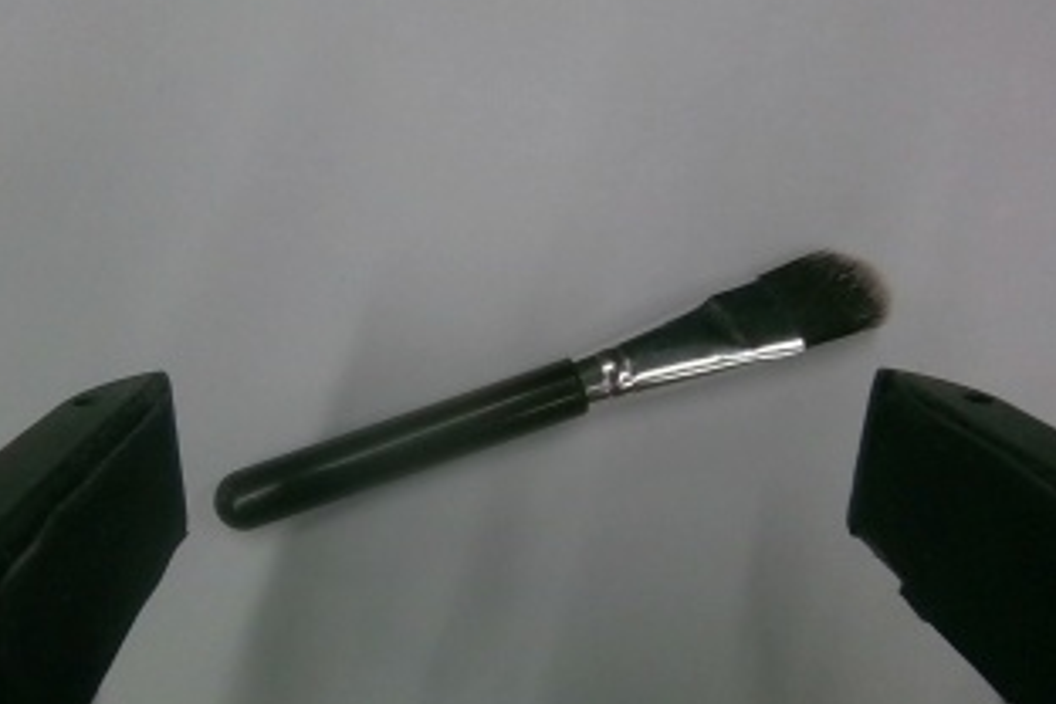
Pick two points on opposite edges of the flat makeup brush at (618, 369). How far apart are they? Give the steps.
Actual size ≈ 14.5 cm
Edge pixels: (218, 513), (878, 277)
Apparent size = √((878 - 218)² + (513 - 277)²) = 701 px
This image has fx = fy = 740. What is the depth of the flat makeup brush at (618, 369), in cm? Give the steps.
Depth = focal length × actual size / apparent size = 740 × 14.5 / 701 = 15.3 cm
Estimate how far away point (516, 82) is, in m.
0.166
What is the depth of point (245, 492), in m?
0.138
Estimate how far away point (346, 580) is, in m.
0.146
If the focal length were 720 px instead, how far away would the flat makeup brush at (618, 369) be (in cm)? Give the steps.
Depth = focal length × actual size / apparent size = 720 × 14.5 / 701 = 14.9 cm
